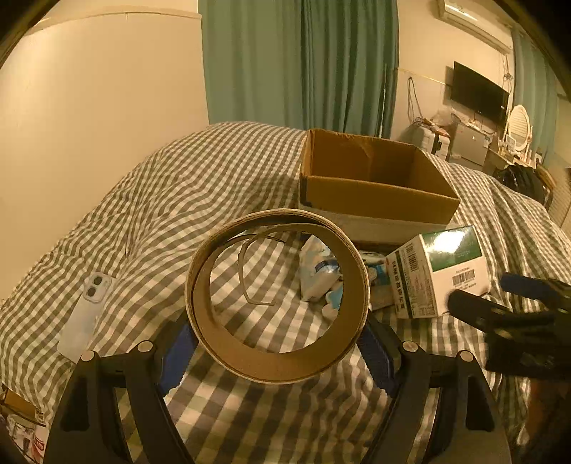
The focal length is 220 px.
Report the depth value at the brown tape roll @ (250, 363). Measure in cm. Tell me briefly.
Approximately 9.6cm.
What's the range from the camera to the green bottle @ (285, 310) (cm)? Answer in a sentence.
This photo doesn't show any green bottle.
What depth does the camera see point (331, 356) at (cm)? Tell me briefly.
Roughly 9.3cm.
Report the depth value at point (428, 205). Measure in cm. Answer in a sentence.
It's roughly 21.8cm from the lens.
